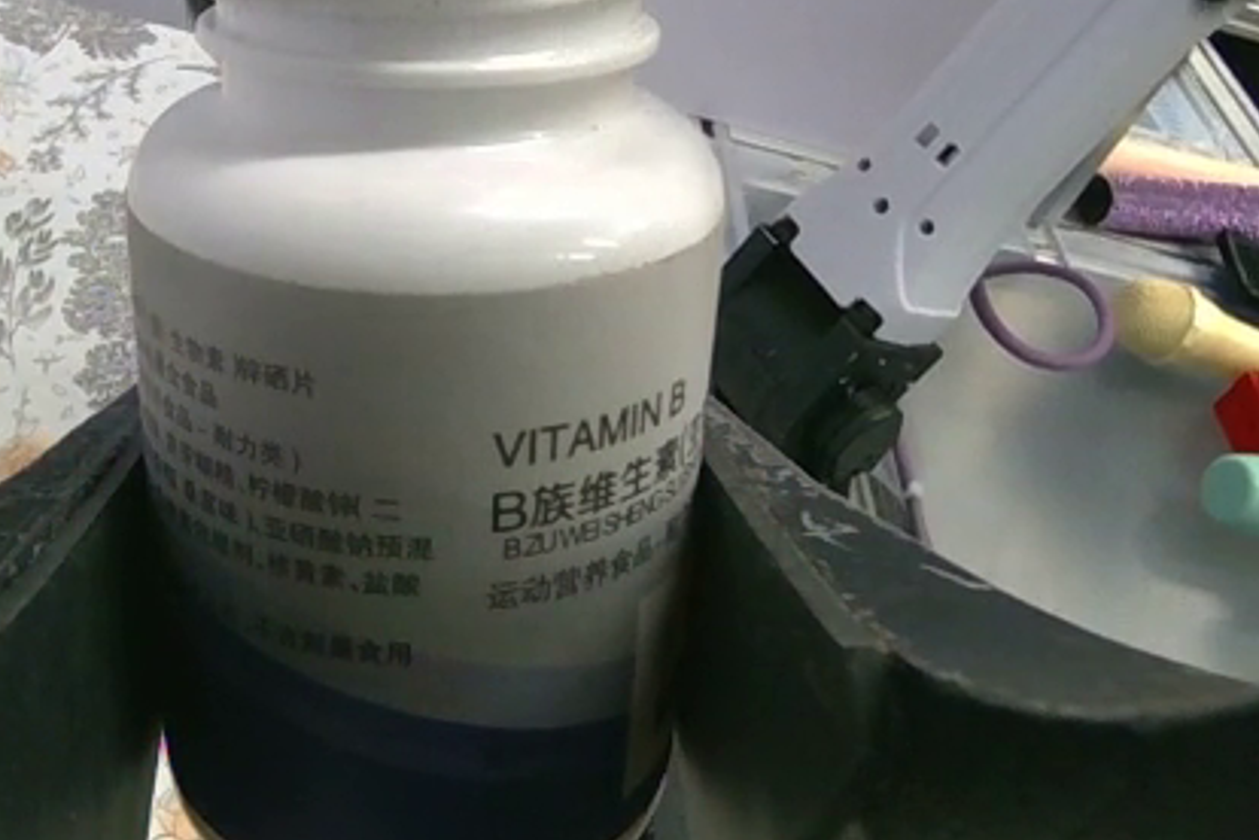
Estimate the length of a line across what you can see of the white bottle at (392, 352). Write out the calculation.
True span ≈ 4.7 cm
Edge pixels: (137, 356), (711, 348)
Span in pixels = √((711 - 137)² + (356 - 348)²) = 574 px
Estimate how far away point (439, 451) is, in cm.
9.5
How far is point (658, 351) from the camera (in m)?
0.100
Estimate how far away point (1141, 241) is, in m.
0.870
